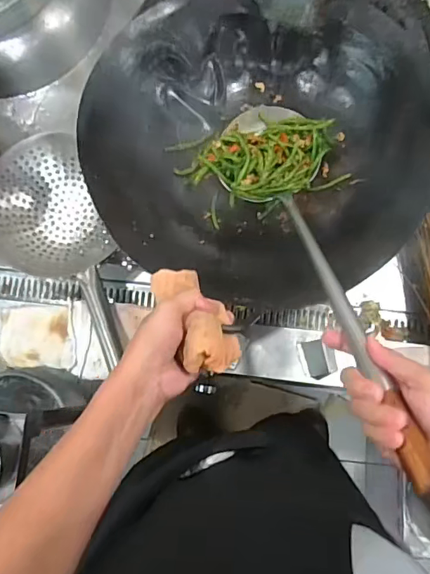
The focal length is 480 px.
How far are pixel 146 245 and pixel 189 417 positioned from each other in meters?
1.012

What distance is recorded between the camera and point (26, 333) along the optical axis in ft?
2.447

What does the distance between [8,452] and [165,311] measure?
412 millimetres

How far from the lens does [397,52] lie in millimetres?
604

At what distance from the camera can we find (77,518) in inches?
15.50

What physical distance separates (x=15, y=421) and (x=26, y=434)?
0.057 metres

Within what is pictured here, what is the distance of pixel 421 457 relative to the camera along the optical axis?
1.231 ft

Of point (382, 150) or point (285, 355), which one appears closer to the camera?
point (382, 150)

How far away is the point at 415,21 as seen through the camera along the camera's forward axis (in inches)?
27.36

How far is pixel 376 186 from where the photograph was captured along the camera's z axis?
0.614 metres

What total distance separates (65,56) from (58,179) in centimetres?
25.4

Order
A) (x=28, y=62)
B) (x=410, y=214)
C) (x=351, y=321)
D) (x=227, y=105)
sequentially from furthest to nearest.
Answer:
(x=28, y=62), (x=227, y=105), (x=410, y=214), (x=351, y=321)

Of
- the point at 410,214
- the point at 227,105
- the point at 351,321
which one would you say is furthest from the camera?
the point at 227,105

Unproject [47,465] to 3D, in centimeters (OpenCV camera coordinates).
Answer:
(-13.7, 14.7, 40.4)

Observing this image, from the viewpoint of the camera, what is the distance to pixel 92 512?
40.2 cm

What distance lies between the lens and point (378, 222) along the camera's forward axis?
58.2 centimetres

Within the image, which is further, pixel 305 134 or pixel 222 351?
pixel 305 134

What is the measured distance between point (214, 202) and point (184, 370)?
268 mm

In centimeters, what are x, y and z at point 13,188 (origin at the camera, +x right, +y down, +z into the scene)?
(-32.3, -15.8, 78.9)

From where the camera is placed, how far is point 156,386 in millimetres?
455

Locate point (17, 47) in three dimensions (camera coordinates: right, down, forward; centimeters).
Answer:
(-33.4, -40.5, 83.1)

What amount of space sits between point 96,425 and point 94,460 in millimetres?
28

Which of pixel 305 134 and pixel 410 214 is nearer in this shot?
pixel 410 214
